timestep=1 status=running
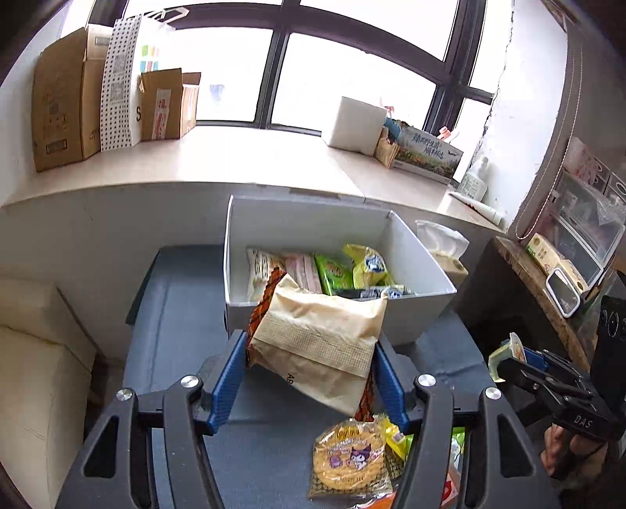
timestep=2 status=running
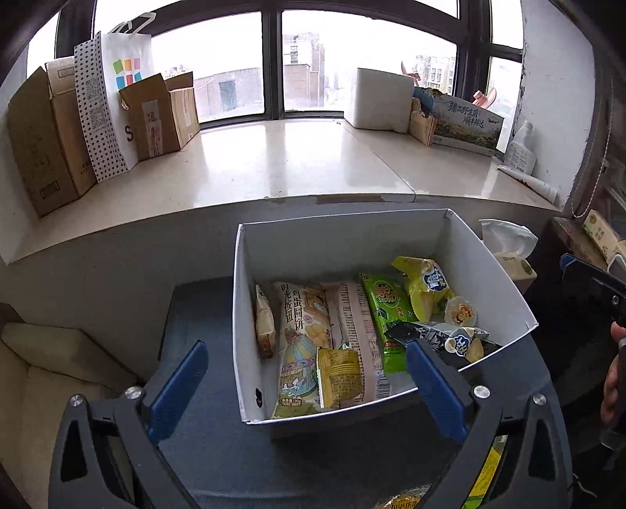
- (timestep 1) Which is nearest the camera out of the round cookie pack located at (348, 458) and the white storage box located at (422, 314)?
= round cookie pack
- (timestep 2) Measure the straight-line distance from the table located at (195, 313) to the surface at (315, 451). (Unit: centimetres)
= 24.4
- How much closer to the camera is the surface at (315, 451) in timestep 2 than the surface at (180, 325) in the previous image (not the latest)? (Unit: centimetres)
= 9.3
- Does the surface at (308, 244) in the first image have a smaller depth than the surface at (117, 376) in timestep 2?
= Yep.
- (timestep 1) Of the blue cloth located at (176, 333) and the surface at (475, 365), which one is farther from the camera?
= surface at (475, 365)
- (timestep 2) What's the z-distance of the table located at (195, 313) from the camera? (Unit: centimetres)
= 31.9
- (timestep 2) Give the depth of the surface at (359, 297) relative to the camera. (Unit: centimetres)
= 29.9
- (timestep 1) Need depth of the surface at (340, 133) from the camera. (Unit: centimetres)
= 66.8
